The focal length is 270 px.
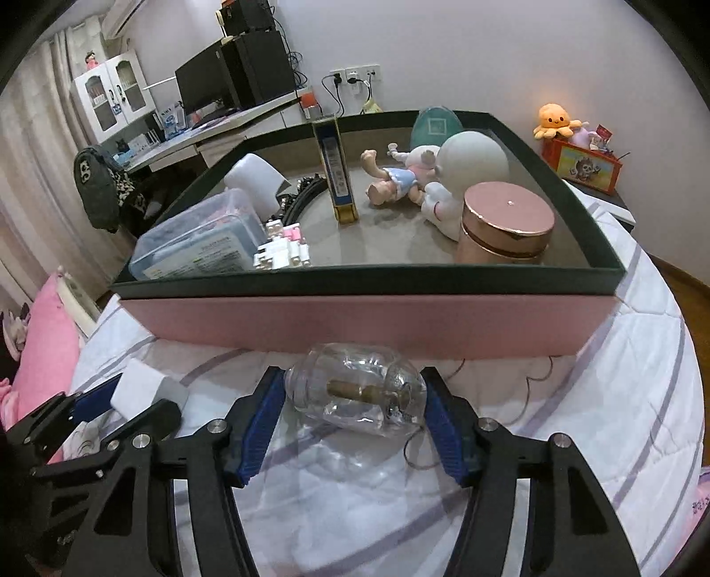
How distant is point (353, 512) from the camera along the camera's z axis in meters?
0.088

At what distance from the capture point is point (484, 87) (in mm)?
760

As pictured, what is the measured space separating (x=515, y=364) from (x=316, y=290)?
0.323 feet

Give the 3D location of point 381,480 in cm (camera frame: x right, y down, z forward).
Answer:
(1.3, 7.2, 9.5)

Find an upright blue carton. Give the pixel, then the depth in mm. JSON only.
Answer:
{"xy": [336, 173], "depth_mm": 168}

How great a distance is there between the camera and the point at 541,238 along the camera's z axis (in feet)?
0.296

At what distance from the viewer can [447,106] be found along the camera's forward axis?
2.973 ft

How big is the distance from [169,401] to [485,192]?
0.622 ft

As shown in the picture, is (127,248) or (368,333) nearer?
(368,333)

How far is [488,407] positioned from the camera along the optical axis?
10.4 centimetres

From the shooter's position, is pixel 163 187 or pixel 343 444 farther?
pixel 163 187

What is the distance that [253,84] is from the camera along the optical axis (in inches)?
32.32

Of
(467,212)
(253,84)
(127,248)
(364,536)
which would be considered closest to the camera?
(364,536)

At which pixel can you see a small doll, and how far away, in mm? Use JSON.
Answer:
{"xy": [395, 179], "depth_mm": 177}

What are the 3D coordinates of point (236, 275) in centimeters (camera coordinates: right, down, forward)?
(-4.5, -1.1, 10.1)

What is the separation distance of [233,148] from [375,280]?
270 millimetres

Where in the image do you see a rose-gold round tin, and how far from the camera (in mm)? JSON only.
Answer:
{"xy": [506, 226], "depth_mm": 93}

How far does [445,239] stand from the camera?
16.9 centimetres

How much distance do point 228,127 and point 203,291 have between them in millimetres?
1041

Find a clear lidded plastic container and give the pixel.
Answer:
(200,244)

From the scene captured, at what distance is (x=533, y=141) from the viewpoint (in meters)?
0.836
